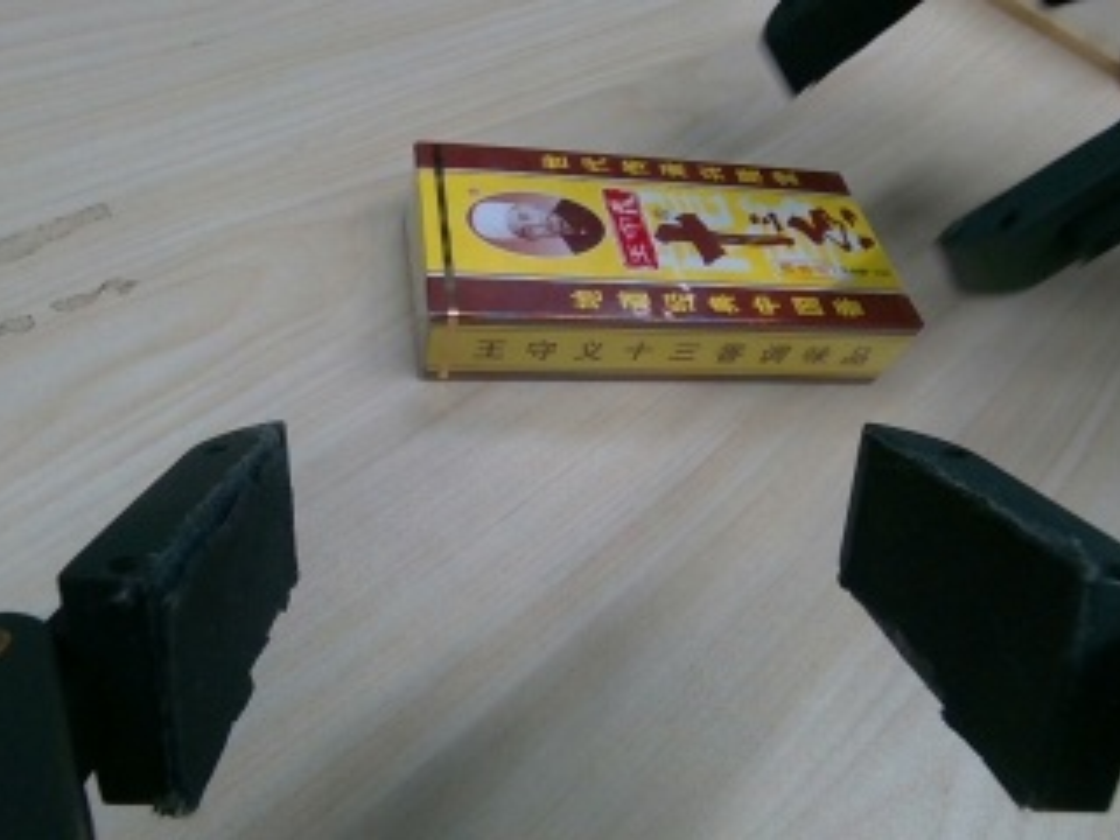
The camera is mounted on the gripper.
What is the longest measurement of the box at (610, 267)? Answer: 12.1cm.
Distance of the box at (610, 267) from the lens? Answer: 17.7cm.
